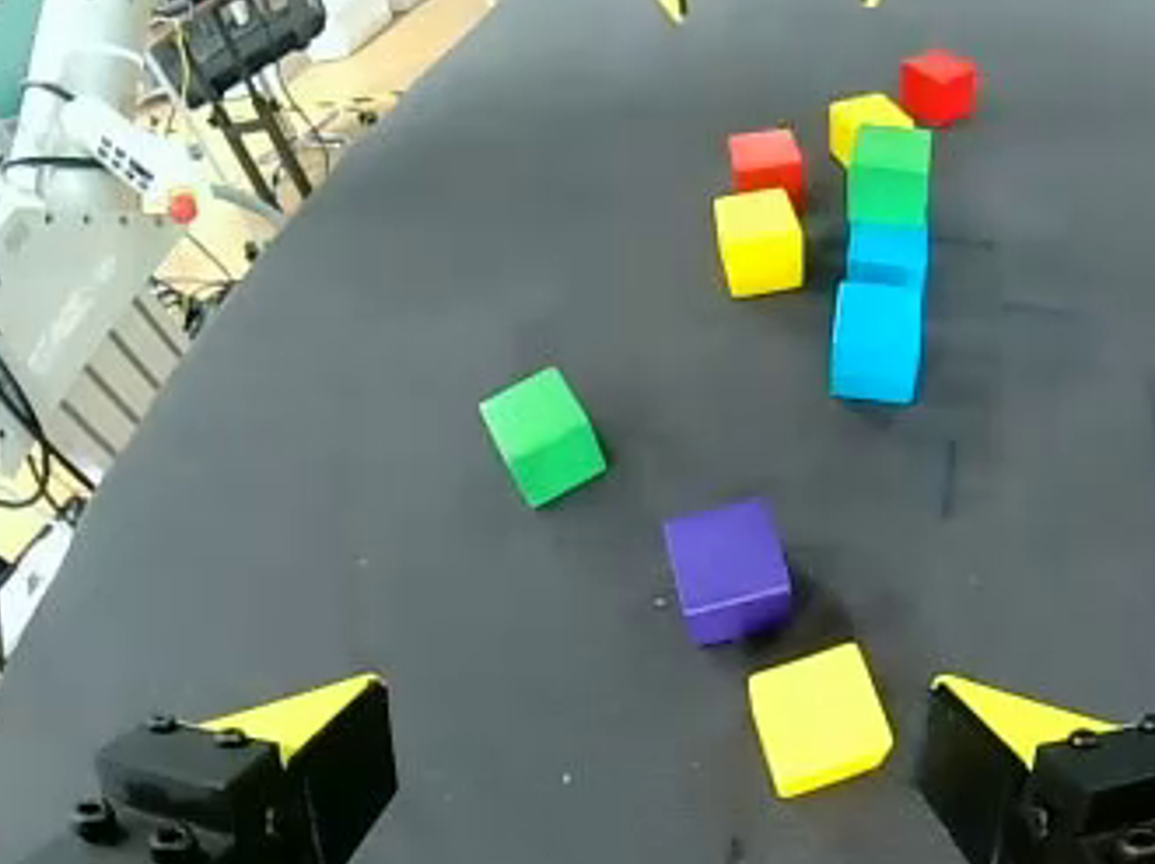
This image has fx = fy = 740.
**Given the green cube near column 547, row 445 and the red cube near column 936, row 78, return the one farther from the camera.**
The red cube lies farther out.

**Confirm or deny: the purple cube near column 736, row 585 is wider than 5.3 cm. (Y/N)**
N

**Determine the physical width of the green cube near column 547, row 445. I need it in centimeters.**
I'd put it at 2.9 cm.

